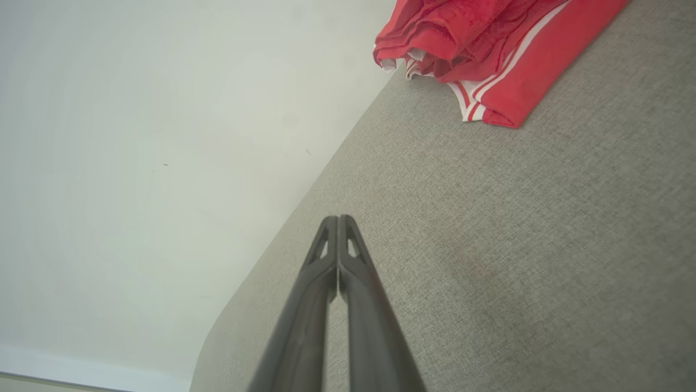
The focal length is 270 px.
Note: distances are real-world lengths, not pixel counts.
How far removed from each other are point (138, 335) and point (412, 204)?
3.296 ft

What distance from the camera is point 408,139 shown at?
0.938 ft

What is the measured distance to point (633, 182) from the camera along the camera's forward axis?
116 millimetres

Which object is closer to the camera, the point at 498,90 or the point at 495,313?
the point at 495,313

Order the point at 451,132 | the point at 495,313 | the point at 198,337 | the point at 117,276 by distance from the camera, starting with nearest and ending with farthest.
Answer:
the point at 495,313 → the point at 451,132 → the point at 117,276 → the point at 198,337

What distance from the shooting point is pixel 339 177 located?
0.407 meters

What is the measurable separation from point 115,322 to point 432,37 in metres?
1.065

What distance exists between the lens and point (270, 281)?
0.436m

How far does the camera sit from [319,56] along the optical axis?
0.498 metres

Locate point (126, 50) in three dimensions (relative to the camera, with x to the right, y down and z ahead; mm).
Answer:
(-393, -290, 445)

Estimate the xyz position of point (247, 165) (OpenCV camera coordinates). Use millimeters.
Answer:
(-229, -113, 589)

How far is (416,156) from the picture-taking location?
0.842 ft

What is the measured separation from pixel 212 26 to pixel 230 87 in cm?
10.1

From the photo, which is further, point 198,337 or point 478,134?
point 198,337

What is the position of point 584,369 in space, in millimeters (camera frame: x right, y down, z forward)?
(96, 63, 105)

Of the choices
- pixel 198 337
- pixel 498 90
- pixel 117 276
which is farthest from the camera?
pixel 198 337

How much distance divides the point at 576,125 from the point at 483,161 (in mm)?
54

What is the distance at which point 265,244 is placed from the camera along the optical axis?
701mm

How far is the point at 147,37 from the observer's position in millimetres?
442

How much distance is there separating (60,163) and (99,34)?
0.281m

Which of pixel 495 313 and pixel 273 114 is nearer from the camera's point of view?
pixel 495 313

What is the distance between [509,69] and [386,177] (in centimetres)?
14.2

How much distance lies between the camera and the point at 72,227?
1.979 feet
